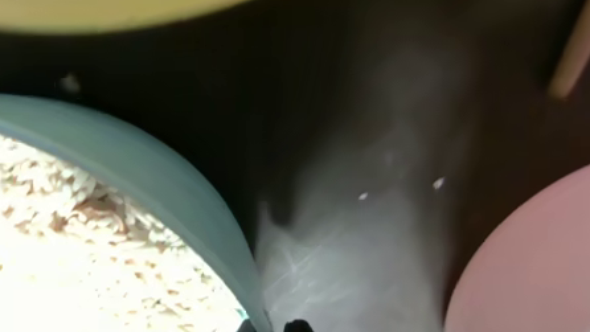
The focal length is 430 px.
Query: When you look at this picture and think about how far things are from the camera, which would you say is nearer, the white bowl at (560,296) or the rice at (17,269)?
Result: The nearer one is the white bowl.
